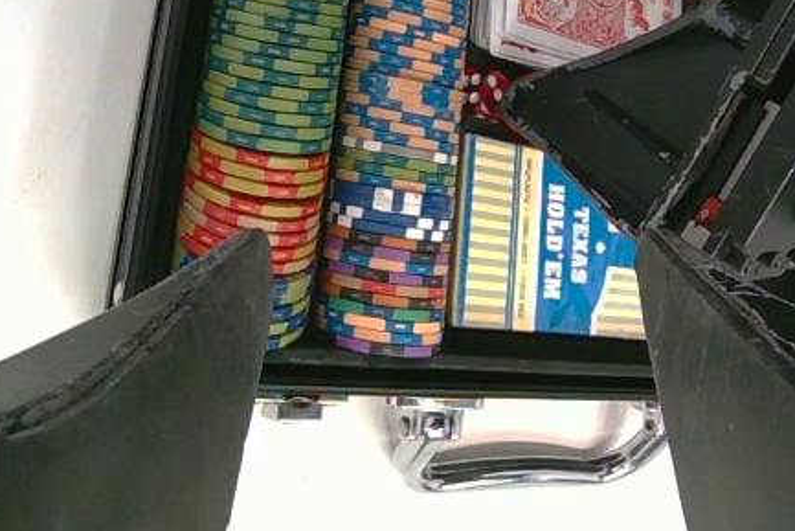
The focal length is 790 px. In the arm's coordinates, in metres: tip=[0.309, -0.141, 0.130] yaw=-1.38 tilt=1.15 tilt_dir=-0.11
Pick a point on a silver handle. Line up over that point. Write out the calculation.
Silver handle: at (428, 418)
Where the gripper would land: (247, 271)
Gap right in the picture ≈ 0.050 m
Gap up in the picture ≈ -0.045 m
Picture right, in the arm's axes = (cos(yaw), sin(yaw)) = (cos(-1.38), sin(-1.38)) = (0.190, -0.982)
Picture up, in the arm's axes = (-sin(yaw), cos(yaw)) = (0.982, 0.190)
Move = gap right × picture right + gap up × picture up = 0.050 × (0.190, -0.982) + (-0.045) × (0.982, 0.190) = (-0.035, -0.058) m
Target = tip + move = (0.309, -0.141) + (-0.035, -0.058) = (0.274, -0.199) m
Distance to move = √((-0.035)² + (-0.058)²) = 0.068 m
Lined up already (within 0.02 m)? 0.068 ≥ 0.02, so no
